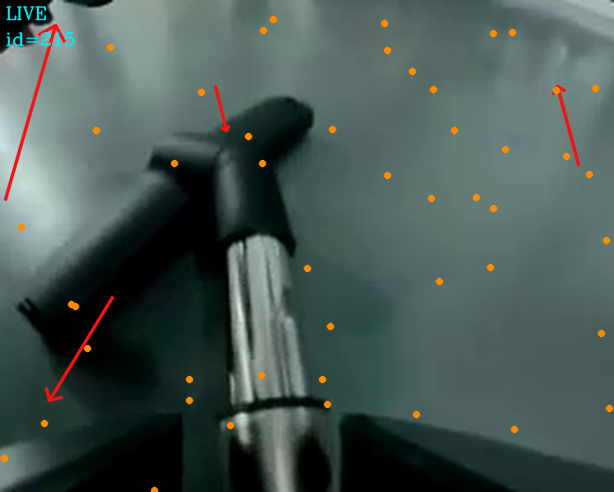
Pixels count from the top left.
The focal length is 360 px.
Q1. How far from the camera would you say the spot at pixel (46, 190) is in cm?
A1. About 25cm

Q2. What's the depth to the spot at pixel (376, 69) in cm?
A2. About 44cm

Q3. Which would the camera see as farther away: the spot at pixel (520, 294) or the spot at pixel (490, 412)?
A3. The spot at pixel (520, 294)

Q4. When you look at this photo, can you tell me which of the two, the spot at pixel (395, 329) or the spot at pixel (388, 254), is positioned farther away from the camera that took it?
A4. The spot at pixel (388, 254)

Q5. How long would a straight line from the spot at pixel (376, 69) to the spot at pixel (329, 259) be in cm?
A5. About 33cm

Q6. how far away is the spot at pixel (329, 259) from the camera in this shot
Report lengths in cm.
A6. About 23cm

